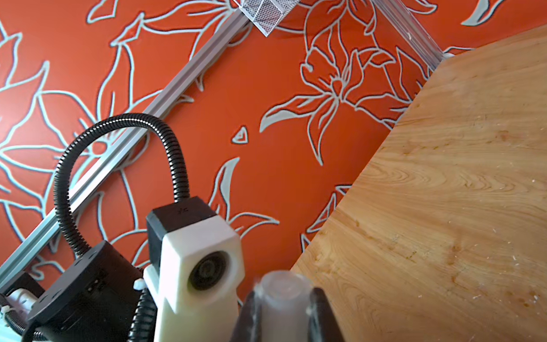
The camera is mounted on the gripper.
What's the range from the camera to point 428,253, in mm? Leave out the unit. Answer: 394
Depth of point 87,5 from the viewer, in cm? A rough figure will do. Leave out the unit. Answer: 58
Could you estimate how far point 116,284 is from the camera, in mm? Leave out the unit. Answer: 210
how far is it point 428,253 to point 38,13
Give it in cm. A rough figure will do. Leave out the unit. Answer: 78
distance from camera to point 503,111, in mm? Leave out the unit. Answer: 436
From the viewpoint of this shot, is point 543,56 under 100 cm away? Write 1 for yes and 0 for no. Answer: 1
